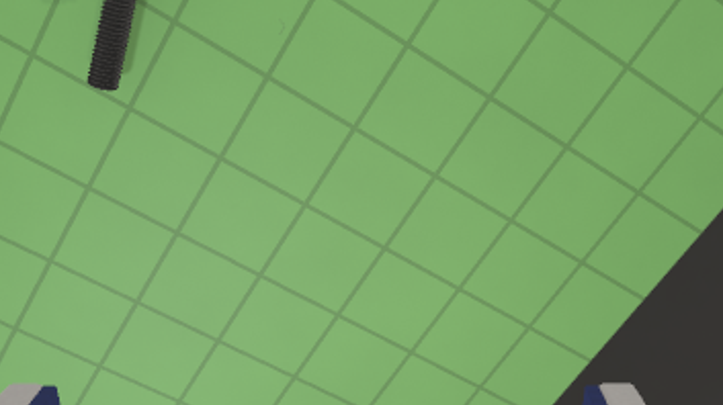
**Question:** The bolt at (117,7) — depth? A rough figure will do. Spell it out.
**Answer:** Sixteen centimetres

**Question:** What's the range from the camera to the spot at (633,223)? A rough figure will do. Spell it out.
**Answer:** Nineteen centimetres

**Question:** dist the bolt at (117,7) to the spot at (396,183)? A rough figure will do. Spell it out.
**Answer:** Nine centimetres

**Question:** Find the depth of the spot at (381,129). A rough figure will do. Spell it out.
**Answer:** Eighteen centimetres

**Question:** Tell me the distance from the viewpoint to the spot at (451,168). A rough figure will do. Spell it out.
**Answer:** Eighteen centimetres

